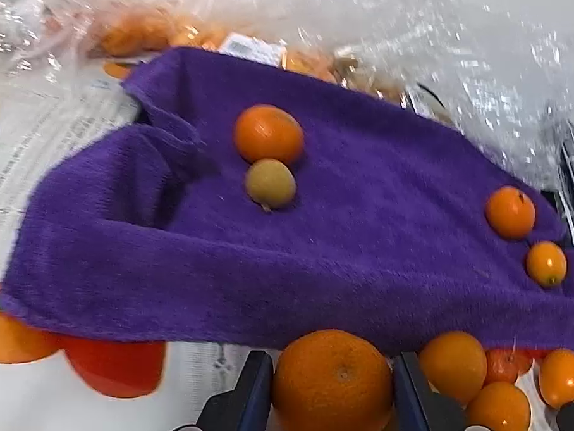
Sliding the purple towel near (143, 238) over to the barcode label would move it in the image in this vertical direction: up.
In image terms, the vertical direction the barcode label must move to reach the small greenish-brown fruit near (269, 181) is down.
The larger orange near (266, 130) sits, compared with the purple towel near (143, 238), to the right in the photo.
Compared with the barcode label, the small greenish-brown fruit near (269, 181) is, in distance from the camera, closer.
With the purple towel near (143, 238) as the reference, the small greenish-brown fruit near (269, 181) lies to the right in the picture.
toward the larger orange near (266, 130), the camera-relative depth direction for the purple towel near (143, 238): farther
Vertical direction in the photo, the larger orange near (266, 130) to the barcode label: up.
